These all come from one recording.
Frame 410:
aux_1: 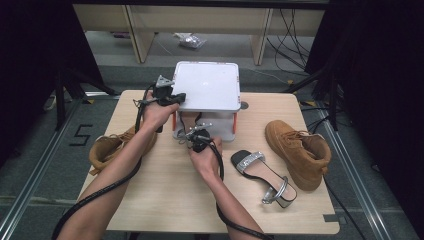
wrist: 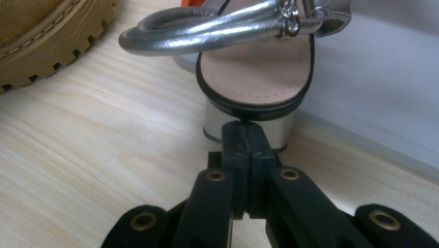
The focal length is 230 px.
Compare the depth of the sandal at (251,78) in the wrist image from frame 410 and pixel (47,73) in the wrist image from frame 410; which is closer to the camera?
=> The sandal at (251,78) in the wrist image from frame 410 is the nearer one.
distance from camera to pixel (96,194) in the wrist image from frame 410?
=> Around 14.0 cm.
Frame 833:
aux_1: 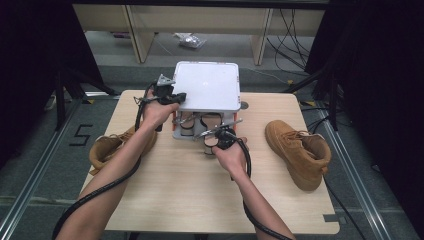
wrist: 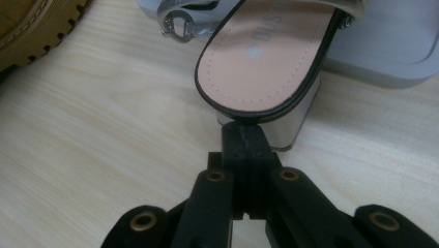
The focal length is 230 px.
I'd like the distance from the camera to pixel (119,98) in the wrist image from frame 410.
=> Maybe 16.8 cm.
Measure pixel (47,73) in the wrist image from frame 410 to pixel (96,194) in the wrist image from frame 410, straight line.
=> About 10.9 cm, straight-line.
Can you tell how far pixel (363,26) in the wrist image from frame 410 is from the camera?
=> Looks like 17.0 cm.
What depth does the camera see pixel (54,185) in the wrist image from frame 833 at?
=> Somewhere near 19.3 cm.
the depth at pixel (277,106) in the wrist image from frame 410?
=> That's 8.6 cm.
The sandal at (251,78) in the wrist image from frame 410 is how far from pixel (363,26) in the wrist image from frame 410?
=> roughly 13.7 cm
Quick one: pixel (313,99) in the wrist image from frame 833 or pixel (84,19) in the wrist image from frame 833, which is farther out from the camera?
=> The more distant is pixel (84,19) in the wrist image from frame 833.
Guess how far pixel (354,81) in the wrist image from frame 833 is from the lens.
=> Depth: 14.6 cm.
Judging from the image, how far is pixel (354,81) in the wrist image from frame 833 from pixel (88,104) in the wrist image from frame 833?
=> I'd say 21.4 cm.
